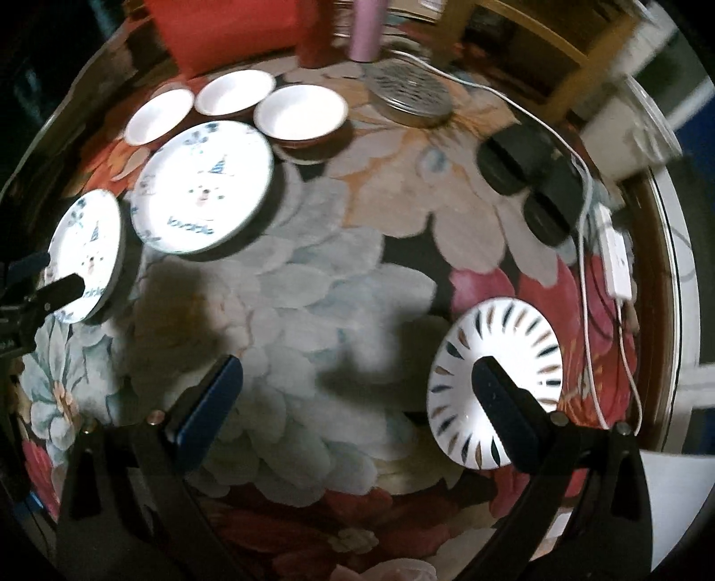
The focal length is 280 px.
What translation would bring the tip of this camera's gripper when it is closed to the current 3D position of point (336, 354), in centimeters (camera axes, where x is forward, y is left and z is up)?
(14.3, 1.8, -3.5)

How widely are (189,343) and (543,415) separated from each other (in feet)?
1.00

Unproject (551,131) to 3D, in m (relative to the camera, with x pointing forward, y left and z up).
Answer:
(0.383, -0.404, 0.311)

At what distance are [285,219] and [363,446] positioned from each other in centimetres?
26.2

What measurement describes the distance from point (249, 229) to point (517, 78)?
72.6cm

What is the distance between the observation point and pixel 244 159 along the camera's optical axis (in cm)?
29.9

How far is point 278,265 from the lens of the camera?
0.939 feet

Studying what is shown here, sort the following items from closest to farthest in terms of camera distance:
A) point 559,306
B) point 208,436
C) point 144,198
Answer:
point 208,436
point 144,198
point 559,306

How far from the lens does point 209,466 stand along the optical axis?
0.736ft

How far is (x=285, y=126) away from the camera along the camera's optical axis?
0.31 metres

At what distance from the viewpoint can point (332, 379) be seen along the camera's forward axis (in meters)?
0.27

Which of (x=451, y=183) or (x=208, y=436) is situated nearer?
(x=208, y=436)

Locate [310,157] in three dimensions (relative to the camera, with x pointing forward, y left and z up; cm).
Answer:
(32.1, 5.4, 16.1)

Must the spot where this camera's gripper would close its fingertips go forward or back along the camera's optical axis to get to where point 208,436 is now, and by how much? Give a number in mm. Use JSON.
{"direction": "back", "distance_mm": 56}

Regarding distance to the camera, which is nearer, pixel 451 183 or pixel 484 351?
pixel 484 351

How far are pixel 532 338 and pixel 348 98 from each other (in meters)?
0.43

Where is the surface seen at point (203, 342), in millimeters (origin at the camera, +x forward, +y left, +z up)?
(257, 160, -63)

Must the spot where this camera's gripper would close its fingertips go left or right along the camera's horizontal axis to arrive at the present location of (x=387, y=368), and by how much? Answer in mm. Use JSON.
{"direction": "right", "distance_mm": 35}

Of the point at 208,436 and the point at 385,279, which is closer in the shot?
the point at 208,436

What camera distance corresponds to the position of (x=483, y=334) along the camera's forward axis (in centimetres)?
28.5

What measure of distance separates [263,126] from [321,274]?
0.19 metres

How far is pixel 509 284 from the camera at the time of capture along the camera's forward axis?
314 millimetres

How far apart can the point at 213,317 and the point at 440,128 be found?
410mm

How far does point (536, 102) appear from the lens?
437 millimetres

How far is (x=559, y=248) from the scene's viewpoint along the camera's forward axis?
1.121 ft

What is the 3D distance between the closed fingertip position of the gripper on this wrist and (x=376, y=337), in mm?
154

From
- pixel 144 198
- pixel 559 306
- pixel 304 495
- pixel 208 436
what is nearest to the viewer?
pixel 208 436
